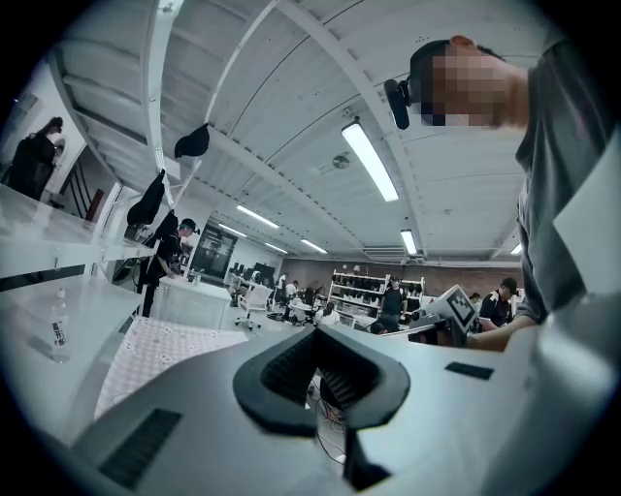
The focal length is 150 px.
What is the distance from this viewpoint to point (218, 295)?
1432 mm

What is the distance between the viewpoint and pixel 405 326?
275.6cm

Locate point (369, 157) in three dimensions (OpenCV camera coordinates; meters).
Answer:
(0.571, -0.925, 1.252)

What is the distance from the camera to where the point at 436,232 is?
238.3 cm

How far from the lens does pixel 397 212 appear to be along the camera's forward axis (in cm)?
236.0

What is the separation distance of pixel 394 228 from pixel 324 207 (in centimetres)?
151.7

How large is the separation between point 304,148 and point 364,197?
1.219 m

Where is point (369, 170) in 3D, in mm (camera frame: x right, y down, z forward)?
(615, -862, 1387)

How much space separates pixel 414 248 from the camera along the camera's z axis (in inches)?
108.75

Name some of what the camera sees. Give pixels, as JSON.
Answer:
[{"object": "tablecloth", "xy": [155, 349]}]

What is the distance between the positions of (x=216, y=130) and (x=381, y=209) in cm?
290.3

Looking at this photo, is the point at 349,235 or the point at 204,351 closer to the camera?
the point at 204,351

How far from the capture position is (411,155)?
1.327m

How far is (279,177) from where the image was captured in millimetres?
2239

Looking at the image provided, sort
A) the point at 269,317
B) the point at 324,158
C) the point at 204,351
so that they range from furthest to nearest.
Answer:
the point at 269,317, the point at 324,158, the point at 204,351

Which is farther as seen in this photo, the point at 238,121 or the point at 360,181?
the point at 360,181

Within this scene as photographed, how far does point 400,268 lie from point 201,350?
13.946 ft

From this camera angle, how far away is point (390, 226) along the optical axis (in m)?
2.785
